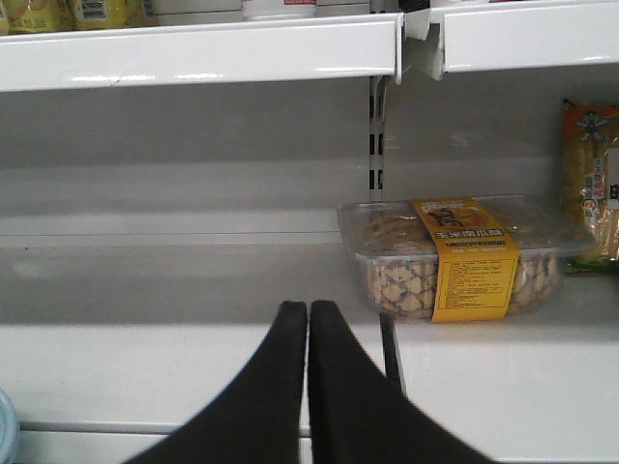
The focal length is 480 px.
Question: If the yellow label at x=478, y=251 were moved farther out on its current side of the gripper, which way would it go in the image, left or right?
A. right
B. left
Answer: A

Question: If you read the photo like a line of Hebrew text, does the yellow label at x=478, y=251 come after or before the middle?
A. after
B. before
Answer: B

